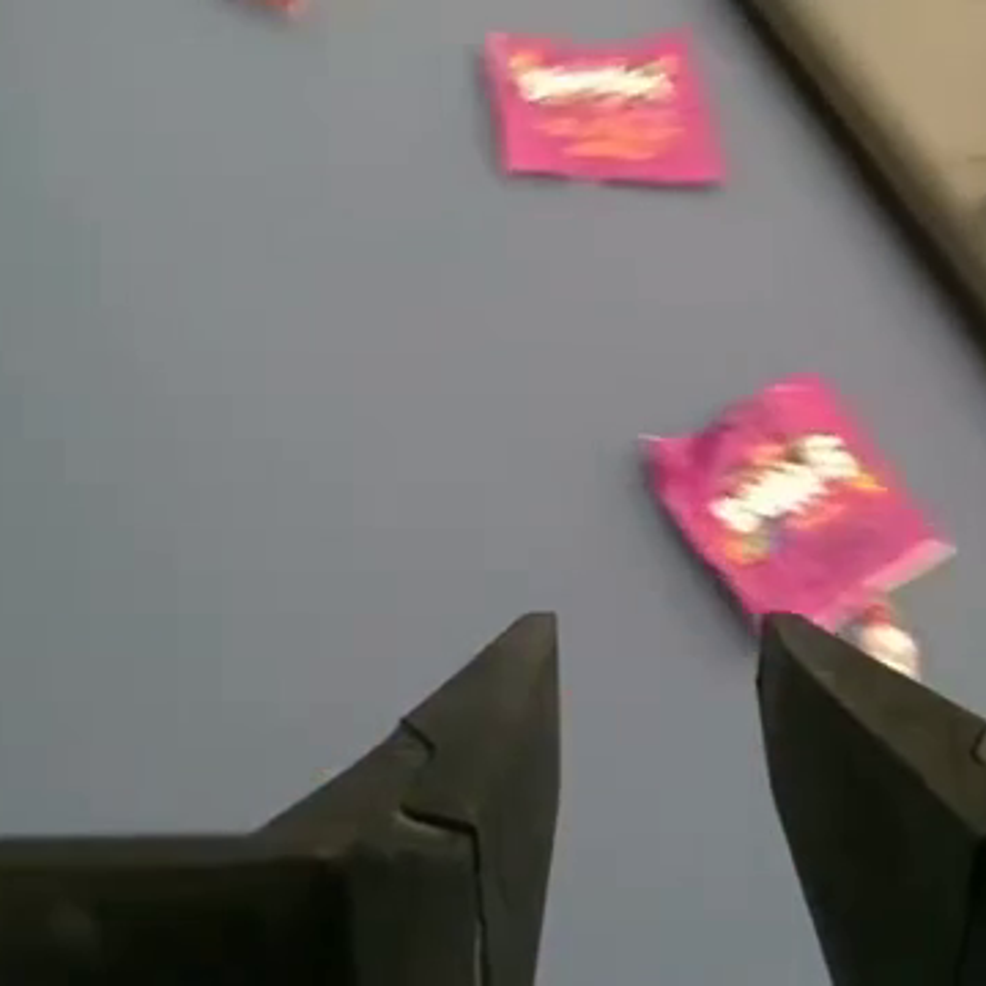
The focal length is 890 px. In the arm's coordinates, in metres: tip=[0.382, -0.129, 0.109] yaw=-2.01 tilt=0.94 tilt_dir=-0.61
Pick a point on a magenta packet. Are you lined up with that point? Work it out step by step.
Magenta packet: pixel (781, 494)
Going straight down, the gripper lands at: (512, 836)
Error right in the picture ≈ 0.075 m
Error up in the picture ≈ 0.098 m
Picture right, in the arm's axes = (cos(yaw), sin(yaw)) = (cos(-2.01), sin(-2.01)) = (-0.425, -0.905)
Picture up, in the arm's axes = (-sin(yaw), cos(yaw)) = (0.905, -0.425)
Move = error right × picture right + error up × picture up = 0.075 × (-0.425, -0.905) + 0.098 × (0.905, -0.425) = (0.057, -0.110) m
Goal = tip + move = (0.382, -0.129) + (0.057, -0.110) = (0.439, -0.239) m
Length of the move = √(0.057² + (-0.110)²) = 0.124 m
Lined up (within 0.02 m)? 0.124 ≥ 0.02, so no
